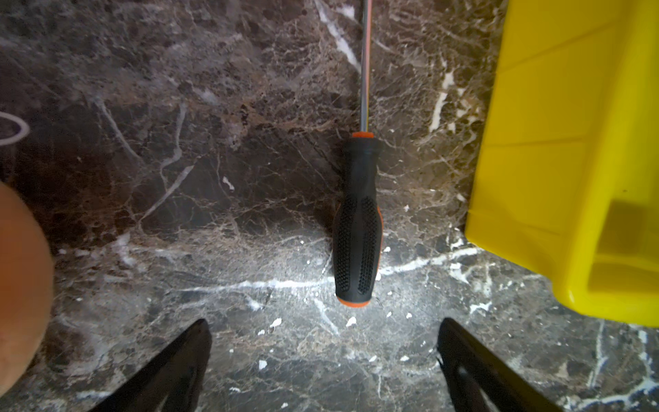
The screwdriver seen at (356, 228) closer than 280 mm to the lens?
Yes
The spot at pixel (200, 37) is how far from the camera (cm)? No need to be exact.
That's 13 cm.
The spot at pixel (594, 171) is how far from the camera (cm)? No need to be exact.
It's roughly 10 cm from the lens.
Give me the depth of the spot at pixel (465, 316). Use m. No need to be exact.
Estimated at 0.18 m.
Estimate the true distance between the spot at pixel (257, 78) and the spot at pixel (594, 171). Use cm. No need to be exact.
Looks like 17 cm.
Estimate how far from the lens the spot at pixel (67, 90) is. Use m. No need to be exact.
Roughly 0.13 m from the viewpoint.
